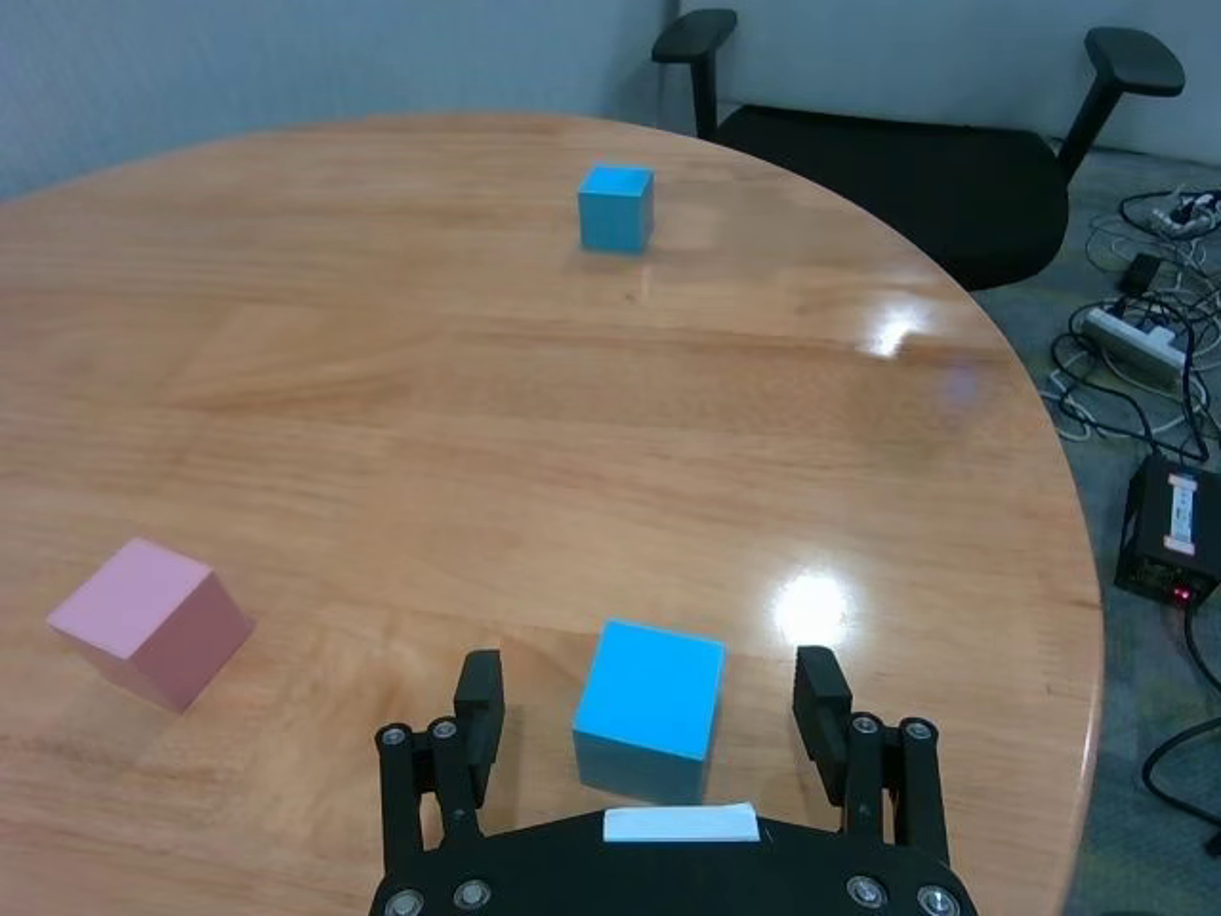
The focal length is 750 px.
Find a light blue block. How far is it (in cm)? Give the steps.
Position in the image: (647, 707)
Opposite edges: (580, 701), (715, 726)
Size in the image = √((715 − 580)² + (726 − 701)²) = 137 px
Real size ≈ 3.0 cm
Depth = focal length × real size ÷ size in the image = 750 × 3.0 ÷ 137 = 16.4 cm
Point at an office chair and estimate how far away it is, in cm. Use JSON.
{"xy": [918, 144], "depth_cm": 117.9}
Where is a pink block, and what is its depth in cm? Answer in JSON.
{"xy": [153, 621], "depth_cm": 19.0}
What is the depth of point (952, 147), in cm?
116.2
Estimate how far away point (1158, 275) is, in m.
1.701
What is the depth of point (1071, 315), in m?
1.563
